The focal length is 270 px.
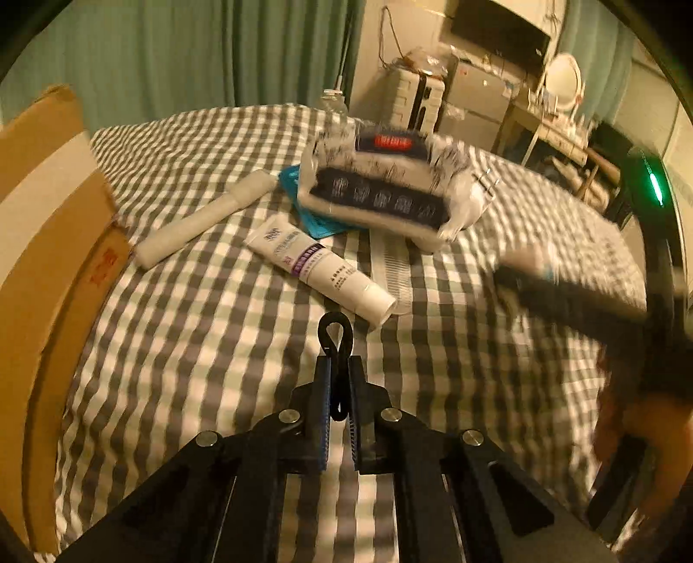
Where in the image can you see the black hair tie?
(335,335)

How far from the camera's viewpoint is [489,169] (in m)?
0.285

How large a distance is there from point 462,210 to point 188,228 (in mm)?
201

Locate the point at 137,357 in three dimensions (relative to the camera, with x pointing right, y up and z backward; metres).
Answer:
(-0.122, -0.038, -0.127)

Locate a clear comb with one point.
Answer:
(392, 268)

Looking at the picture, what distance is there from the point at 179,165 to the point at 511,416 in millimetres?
364

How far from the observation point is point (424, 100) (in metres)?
1.121

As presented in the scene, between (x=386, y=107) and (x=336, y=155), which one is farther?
(x=386, y=107)

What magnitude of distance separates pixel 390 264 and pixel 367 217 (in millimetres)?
37

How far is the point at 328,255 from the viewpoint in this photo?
16.4cm

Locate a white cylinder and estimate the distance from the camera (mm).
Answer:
[203, 218], 184 mm

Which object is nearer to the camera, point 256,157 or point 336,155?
point 336,155

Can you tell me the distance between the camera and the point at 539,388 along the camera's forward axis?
0.144 meters

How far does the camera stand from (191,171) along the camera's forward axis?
8.67 inches

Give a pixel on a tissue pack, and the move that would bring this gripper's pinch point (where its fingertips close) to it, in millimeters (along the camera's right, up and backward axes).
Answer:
(381, 190), offset (30, 104, -34)

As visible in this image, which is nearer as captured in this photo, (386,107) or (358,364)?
(358,364)

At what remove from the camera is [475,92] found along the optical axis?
1.023m

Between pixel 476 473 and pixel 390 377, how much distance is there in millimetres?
87

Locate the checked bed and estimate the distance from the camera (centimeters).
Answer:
[208,329], 14.3 centimeters

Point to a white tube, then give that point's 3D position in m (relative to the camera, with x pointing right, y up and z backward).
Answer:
(320, 268), at (-0.010, 0.017, -0.161)

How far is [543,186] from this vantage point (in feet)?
0.950

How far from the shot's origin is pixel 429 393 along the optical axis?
0.442 feet

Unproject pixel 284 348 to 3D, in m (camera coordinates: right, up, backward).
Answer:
(-0.029, -0.029, -0.144)
